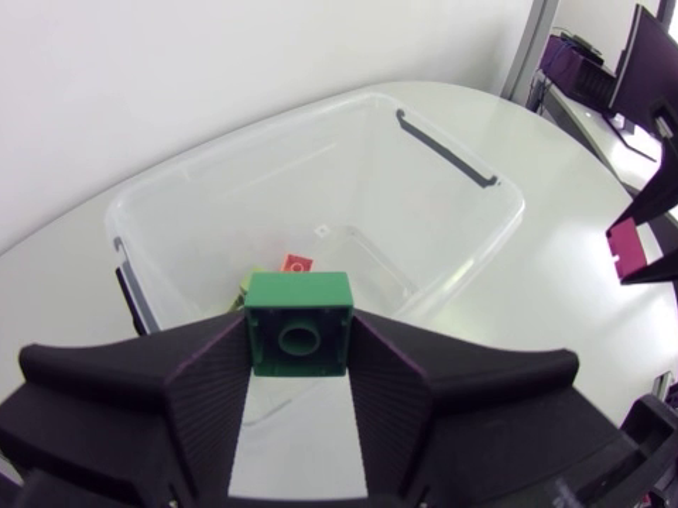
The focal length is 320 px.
**Question:** How far away does the held green brick at pixel (300,328) sit from the point where this was shot? In millimeters, please.
**Answer:** 99 millimeters

**Question:** How far away does the surface at (158,402) sit from the point where this was shot? In millimeters, please.
**Answer:** 37 millimeters

**Question:** Depth reading at the surface at (252,462)? In millimeters, please.
**Answer:** 250 millimeters

**Question:** Tell me how far it is between the held green brick at pixel (300,328) and the surface at (269,402). In millimeters, please.
**Answer:** 231 millimeters

